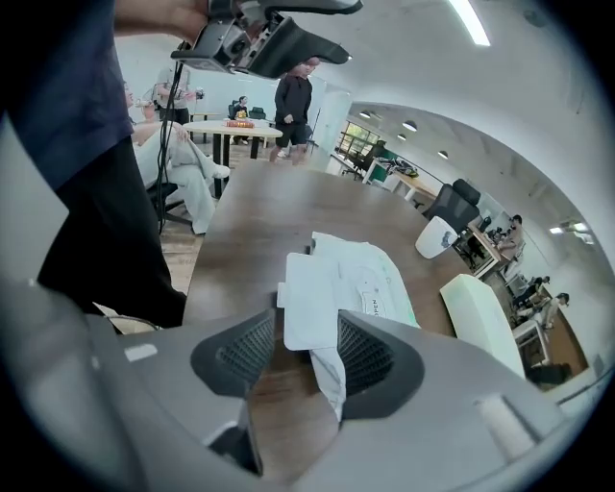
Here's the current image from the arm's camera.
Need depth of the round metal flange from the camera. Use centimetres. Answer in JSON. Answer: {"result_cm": null}
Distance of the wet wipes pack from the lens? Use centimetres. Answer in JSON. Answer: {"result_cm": 16.5}
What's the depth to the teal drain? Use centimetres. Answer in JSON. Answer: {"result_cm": null}
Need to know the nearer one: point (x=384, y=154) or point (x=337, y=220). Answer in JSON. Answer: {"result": "point (x=337, y=220)"}
